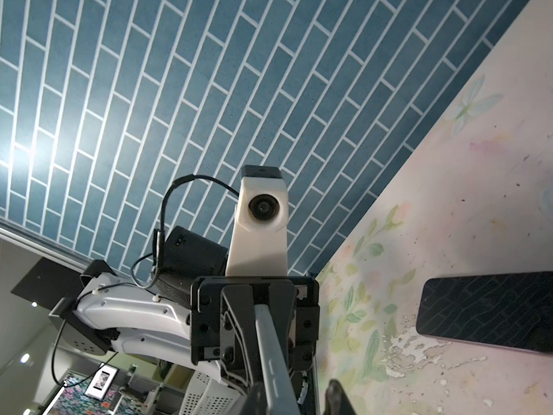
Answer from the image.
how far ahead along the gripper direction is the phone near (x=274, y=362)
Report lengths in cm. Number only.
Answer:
1.4
